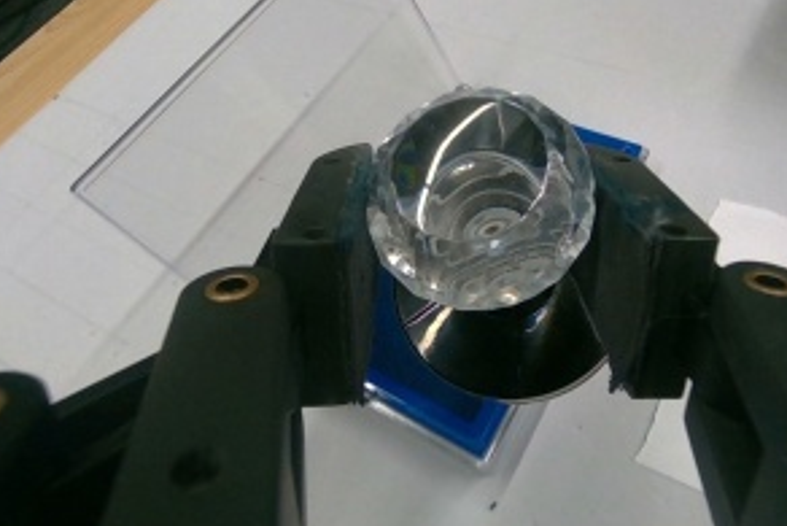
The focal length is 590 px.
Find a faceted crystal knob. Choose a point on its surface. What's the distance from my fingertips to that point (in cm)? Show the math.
Where the fingertips would meet: at (468, 207), depth ~ 10.8 cm
Faceted crystal knob: at (459, 206), depth ~ 9.7 cm
Ahead = object depth - fingertip depth = 9.7 - 10.8 = -1.1 cm
Right of the fingertips ~ -0.2 cm
Down from the fingertips ~ 0.0 cm
Total distance = sqrt(ahead**2 + right**2 + down**2) = sqrt((-1.1)**2 + (-0.2)**2 + 0.0**2) = 1.1 cm
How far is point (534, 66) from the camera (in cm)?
28.2
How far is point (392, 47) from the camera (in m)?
0.24
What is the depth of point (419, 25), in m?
0.25
